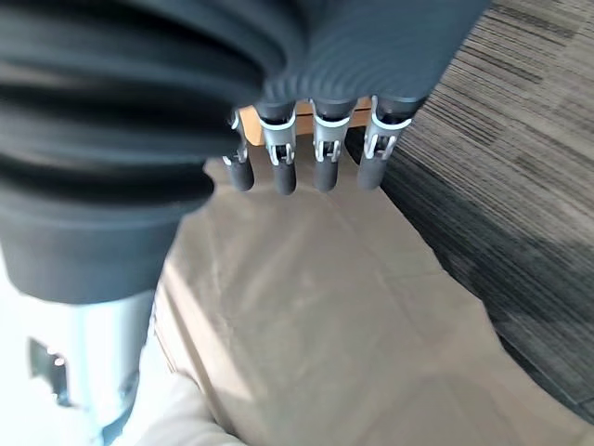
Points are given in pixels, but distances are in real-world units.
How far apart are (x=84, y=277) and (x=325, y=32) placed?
0.074 metres

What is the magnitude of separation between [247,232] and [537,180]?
53.7 cm

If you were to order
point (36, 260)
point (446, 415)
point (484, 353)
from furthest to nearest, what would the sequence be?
1. point (484, 353)
2. point (446, 415)
3. point (36, 260)

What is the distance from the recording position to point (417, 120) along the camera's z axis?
0.689 m

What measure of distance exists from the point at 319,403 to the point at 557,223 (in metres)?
0.539

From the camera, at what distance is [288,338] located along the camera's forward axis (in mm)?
377

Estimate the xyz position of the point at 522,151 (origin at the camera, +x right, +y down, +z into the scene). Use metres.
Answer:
(0.445, -0.158, 0.544)

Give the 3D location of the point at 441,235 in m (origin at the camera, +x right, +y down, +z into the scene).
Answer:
(0.381, -0.004, 0.708)

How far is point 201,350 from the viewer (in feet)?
1.256

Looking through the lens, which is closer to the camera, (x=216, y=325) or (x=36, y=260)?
(x=36, y=260)

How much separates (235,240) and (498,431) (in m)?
0.416

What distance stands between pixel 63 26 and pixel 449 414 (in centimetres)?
45.6

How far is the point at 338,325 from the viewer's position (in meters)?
0.398

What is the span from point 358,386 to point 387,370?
45 mm

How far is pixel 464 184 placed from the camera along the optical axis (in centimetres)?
63.9

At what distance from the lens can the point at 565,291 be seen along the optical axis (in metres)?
0.543

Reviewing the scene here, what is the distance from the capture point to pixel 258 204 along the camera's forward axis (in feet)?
1.660

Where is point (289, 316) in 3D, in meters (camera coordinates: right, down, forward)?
(0.008, 0.107, 0.396)

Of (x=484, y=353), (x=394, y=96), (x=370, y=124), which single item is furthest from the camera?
(x=484, y=353)

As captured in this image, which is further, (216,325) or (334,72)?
(216,325)

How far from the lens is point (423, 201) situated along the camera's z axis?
72.2cm

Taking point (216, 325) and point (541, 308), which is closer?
point (216, 325)

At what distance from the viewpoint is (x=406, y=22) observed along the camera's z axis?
6.2 centimetres
